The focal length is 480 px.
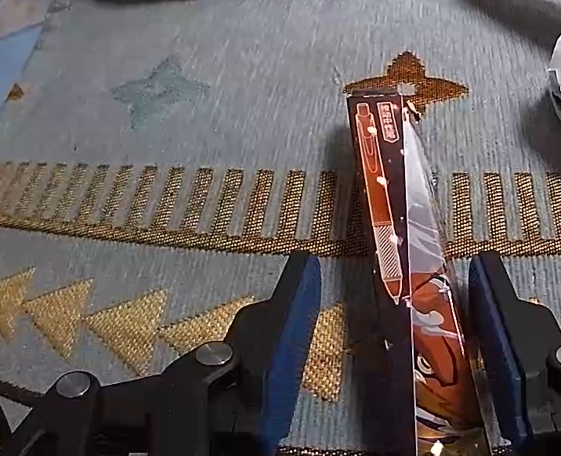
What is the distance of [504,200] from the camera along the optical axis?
137 millimetres

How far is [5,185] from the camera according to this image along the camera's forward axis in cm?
17.7

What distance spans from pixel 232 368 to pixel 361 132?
8.1cm

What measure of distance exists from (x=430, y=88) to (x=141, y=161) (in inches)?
4.34

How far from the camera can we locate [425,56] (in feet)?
0.572

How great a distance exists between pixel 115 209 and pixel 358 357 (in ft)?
0.309

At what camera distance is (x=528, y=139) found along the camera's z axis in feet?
0.482

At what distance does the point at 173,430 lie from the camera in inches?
2.69

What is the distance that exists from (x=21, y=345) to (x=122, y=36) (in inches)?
5.86

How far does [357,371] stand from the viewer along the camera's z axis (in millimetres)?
121

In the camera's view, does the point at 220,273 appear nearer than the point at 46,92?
Yes

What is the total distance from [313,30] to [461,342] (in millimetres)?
147

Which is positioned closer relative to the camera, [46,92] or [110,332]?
[110,332]

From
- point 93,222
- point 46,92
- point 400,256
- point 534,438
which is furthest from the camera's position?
point 46,92

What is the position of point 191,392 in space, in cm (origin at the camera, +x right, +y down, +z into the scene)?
(-1.5, 2.7, 7.6)

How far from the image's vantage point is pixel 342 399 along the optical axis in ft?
0.389

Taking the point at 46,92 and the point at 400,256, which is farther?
the point at 46,92

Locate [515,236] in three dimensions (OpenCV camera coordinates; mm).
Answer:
(69, 4, 131)

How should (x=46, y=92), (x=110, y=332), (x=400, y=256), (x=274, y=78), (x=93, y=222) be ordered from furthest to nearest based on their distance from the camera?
(x=46, y=92), (x=274, y=78), (x=93, y=222), (x=110, y=332), (x=400, y=256)

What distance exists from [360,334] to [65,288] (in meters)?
0.095

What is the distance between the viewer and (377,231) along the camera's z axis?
119 mm

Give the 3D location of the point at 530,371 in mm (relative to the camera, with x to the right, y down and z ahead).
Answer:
(40, 26, 71)

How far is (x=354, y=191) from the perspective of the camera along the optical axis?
0.488 feet
